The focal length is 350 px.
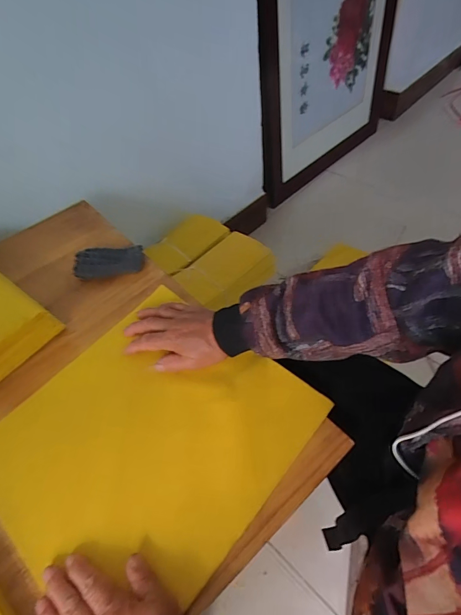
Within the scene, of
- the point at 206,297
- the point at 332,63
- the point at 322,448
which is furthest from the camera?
the point at 332,63

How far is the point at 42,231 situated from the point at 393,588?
69.4cm

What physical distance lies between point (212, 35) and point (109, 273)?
1.723ft

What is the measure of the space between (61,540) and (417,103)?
2121 mm

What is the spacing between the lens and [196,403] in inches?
16.38

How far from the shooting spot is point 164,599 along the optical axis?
0.295 meters

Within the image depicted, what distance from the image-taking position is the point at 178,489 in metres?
0.365

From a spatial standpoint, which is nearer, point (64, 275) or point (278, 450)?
point (278, 450)

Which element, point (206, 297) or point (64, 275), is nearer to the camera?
point (64, 275)

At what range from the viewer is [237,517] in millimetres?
346

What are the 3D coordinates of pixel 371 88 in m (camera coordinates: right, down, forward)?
(0.596, -0.922, 1.494)

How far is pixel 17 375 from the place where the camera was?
1.523 ft

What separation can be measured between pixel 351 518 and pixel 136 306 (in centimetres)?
39.7

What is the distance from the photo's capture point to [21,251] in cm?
61.9

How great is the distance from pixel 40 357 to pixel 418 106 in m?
1.967

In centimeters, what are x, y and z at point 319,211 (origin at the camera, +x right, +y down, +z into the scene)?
(38.0, -40.7, 150.7)

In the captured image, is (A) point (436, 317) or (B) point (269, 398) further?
(B) point (269, 398)

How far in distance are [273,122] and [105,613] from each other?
1.190 metres

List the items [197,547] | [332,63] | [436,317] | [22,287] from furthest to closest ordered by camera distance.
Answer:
[332,63]
[22,287]
[197,547]
[436,317]

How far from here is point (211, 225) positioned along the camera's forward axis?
3.207 ft

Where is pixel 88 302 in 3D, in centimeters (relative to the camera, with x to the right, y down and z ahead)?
(-21.8, -0.8, 54.1)

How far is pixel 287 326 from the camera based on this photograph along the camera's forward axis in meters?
0.385

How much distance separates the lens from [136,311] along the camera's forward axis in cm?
51.2
